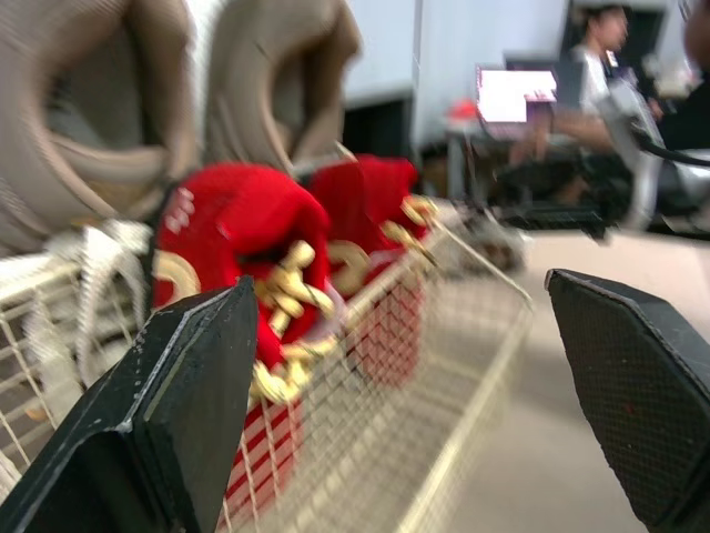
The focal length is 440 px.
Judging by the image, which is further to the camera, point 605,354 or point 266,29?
point 266,29

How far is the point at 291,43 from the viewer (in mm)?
222

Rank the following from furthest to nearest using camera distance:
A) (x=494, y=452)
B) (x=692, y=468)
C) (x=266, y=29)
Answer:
(x=494, y=452), (x=266, y=29), (x=692, y=468)

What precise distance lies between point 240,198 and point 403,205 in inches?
4.26

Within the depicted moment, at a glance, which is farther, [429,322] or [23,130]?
[429,322]

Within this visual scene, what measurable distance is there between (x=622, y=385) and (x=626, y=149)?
0.29 m

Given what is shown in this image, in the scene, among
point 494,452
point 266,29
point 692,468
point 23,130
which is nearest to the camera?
point 692,468

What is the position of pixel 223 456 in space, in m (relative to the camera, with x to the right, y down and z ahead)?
(-0.024, 0.033, 0.076)

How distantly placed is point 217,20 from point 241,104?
0.06 meters

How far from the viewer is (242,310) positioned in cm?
9.0

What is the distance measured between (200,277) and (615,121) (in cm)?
29.9

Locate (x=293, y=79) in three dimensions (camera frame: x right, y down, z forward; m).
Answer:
(-0.040, -0.114, 0.267)

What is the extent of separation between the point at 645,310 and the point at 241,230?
12.4cm

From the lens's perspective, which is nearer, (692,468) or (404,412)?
(692,468)

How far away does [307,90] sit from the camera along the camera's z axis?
0.27 metres

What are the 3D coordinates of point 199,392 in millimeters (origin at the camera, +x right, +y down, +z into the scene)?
(-24, 19, 65)

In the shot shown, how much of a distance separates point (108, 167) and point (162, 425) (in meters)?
0.15

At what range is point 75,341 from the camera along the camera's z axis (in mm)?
174

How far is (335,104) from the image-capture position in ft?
0.90

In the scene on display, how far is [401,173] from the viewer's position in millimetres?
235

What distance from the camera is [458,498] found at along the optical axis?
0.27 metres

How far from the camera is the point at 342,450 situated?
0.974 feet

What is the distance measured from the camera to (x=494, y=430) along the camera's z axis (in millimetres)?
320
